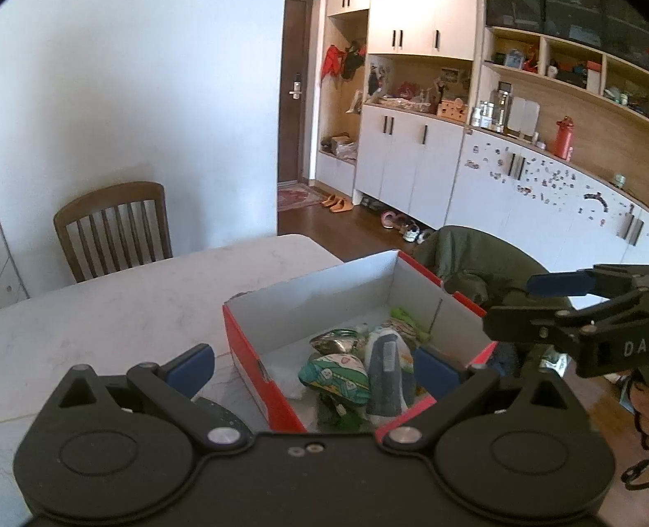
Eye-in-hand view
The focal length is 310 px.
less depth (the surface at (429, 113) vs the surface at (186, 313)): The surface at (186, 313).
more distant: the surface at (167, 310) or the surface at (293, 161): The surface at (293, 161).
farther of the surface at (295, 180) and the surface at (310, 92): The surface at (295, 180).
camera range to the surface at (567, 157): 1.29 meters.
